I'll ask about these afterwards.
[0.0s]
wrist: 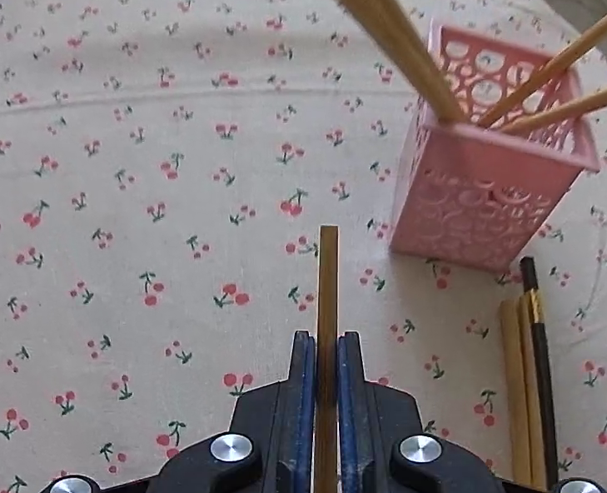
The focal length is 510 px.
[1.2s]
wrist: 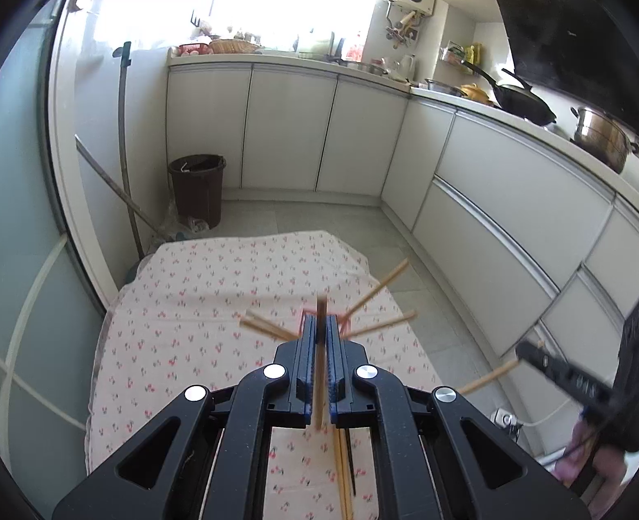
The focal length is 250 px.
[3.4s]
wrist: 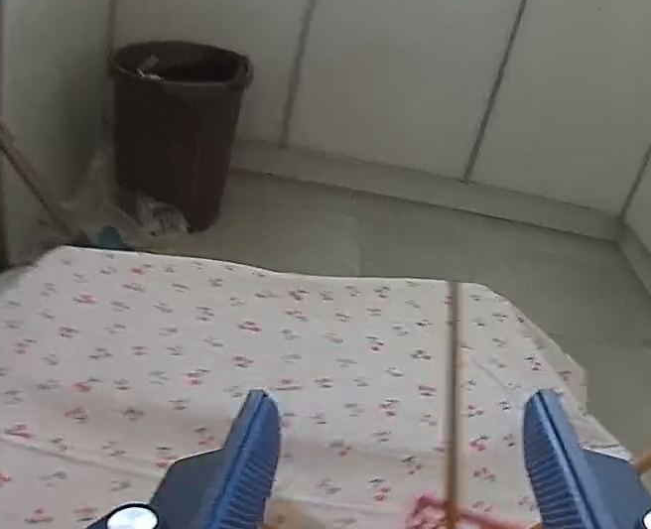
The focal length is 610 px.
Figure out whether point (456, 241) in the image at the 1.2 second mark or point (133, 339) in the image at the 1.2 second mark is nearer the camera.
Point (133, 339) in the image at the 1.2 second mark
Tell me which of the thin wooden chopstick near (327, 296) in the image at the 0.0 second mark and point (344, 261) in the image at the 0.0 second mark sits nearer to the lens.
The thin wooden chopstick near (327, 296) in the image at the 0.0 second mark
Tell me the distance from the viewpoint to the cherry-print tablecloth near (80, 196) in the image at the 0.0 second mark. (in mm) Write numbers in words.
Two hundred seventy-nine millimetres
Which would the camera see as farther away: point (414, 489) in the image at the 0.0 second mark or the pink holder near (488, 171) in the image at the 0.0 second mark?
The pink holder near (488, 171) in the image at the 0.0 second mark
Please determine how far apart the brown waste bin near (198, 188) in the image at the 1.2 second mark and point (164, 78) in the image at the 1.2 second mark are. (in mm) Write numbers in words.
Five hundred seventy-six millimetres
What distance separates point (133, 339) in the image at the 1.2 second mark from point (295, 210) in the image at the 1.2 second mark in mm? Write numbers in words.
One thousand eighty-six millimetres
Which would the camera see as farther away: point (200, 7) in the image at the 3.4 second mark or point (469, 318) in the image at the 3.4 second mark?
Point (200, 7) in the image at the 3.4 second mark
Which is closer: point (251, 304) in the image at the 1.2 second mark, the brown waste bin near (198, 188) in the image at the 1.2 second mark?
Point (251, 304) in the image at the 1.2 second mark
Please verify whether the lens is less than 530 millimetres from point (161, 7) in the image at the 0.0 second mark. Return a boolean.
True
